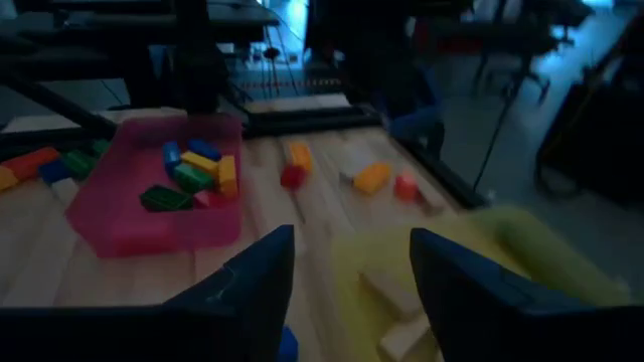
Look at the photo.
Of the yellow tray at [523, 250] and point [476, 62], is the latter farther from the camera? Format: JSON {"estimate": true}
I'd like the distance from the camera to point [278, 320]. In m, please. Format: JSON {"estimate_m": 0.087}
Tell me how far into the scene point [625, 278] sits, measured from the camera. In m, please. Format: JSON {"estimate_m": 1.542}
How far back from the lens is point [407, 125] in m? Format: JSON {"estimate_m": 0.191}
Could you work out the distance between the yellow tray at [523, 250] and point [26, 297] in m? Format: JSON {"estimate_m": 0.561}
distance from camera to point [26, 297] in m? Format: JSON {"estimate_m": 0.336}
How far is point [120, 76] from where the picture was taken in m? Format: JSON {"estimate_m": 0.821}
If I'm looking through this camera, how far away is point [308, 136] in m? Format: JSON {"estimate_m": 0.659}
